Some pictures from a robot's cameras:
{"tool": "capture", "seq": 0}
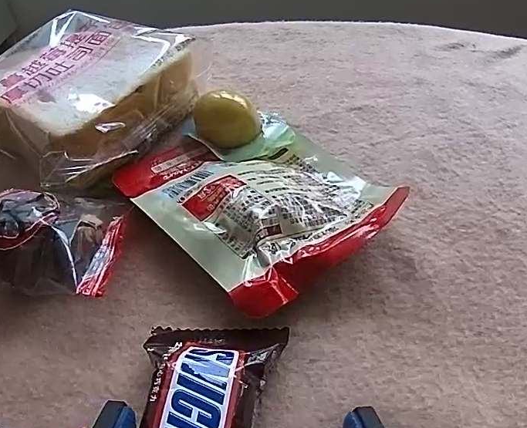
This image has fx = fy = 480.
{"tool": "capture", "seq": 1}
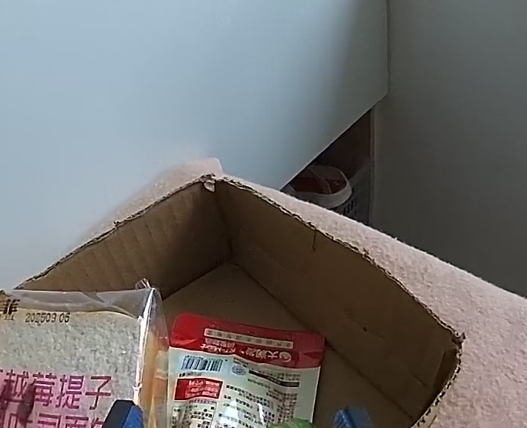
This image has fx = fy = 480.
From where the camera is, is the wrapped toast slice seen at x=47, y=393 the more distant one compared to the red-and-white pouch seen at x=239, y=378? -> no
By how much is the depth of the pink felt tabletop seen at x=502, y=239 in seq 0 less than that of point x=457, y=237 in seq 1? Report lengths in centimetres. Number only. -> 60.9
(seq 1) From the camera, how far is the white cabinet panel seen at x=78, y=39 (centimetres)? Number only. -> 28.7
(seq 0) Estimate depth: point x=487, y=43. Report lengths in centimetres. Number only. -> 25.8
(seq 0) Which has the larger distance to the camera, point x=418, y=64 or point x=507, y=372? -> point x=418, y=64
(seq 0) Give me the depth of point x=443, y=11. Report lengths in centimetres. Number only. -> 66.3
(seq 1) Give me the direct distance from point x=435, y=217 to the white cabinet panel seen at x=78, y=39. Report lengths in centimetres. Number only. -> 65.2
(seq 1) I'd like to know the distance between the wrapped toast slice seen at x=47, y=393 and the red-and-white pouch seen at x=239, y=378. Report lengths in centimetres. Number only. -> 8.9
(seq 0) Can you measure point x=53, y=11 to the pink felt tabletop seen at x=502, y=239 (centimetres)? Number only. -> 80.2
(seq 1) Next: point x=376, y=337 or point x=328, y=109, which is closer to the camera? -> point x=376, y=337
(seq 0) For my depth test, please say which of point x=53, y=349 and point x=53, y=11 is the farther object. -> point x=53, y=11
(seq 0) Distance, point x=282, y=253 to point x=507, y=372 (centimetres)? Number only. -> 7.9
